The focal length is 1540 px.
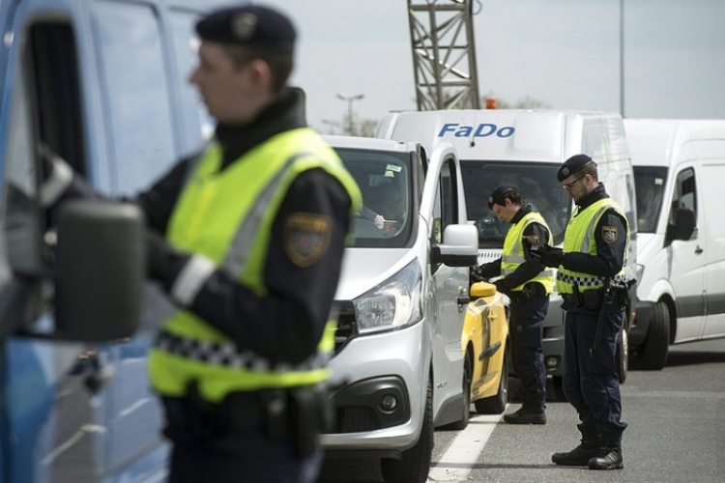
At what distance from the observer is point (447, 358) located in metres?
9.36

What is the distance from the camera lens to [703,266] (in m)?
17.2

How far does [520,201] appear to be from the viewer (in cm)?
1194

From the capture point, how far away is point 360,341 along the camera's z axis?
8.10 m

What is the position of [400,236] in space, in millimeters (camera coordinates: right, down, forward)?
(220, -31, 8875)

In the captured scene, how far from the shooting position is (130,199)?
317cm

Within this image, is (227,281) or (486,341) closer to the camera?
(227,281)

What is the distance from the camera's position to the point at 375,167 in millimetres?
9539

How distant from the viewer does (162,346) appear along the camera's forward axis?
10.1ft

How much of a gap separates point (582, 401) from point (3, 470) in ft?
22.7

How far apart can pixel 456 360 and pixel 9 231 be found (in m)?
6.91

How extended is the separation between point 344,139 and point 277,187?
688cm

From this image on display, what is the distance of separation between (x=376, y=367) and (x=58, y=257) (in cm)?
587

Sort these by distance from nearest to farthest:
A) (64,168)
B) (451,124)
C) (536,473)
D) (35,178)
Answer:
(64,168) → (35,178) → (536,473) → (451,124)

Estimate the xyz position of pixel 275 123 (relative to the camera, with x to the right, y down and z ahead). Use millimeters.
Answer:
(-175, -239, 3111)

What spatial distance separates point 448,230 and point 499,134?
5.45m

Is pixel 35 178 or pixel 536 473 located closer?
pixel 35 178

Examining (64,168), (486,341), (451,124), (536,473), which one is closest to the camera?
(64,168)

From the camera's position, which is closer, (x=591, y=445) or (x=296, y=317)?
(x=296, y=317)

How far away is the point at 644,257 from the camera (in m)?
16.2

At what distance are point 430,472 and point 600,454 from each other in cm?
109

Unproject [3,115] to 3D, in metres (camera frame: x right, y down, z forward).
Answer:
(-0.77, -0.27, 3.30)

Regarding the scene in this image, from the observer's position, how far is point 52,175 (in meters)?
2.69
